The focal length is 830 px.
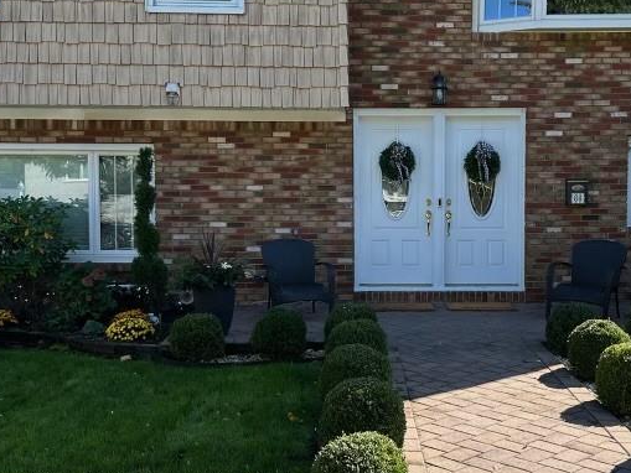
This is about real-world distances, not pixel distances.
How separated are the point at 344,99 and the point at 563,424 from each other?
524cm

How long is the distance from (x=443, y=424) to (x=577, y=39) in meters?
6.40

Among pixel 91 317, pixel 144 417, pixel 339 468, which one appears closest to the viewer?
pixel 339 468

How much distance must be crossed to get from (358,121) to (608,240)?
3418 mm

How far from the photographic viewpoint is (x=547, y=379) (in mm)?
6806

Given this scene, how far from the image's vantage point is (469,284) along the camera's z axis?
418 inches

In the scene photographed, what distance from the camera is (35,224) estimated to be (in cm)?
935

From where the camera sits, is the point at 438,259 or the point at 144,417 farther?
the point at 438,259

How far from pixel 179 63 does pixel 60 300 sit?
9.92 ft

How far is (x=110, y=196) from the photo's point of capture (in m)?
10.9

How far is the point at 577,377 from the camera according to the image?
6.77 m

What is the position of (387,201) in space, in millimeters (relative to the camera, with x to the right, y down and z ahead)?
(933, -453, 10651)

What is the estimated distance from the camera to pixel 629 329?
25.6 feet

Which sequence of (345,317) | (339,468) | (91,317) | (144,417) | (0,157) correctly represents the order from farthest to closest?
(0,157)
(91,317)
(345,317)
(144,417)
(339,468)

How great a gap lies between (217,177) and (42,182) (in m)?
2.25

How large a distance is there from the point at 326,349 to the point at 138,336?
8.11ft

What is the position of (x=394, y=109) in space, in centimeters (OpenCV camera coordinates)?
(101, -160, 1046)

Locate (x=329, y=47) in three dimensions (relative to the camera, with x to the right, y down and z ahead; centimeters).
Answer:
(17, -221, 975)

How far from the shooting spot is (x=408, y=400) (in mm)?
6278

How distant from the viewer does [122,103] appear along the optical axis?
998 cm

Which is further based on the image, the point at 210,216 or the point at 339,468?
the point at 210,216

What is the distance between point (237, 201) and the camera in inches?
416

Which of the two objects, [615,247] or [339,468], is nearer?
[339,468]
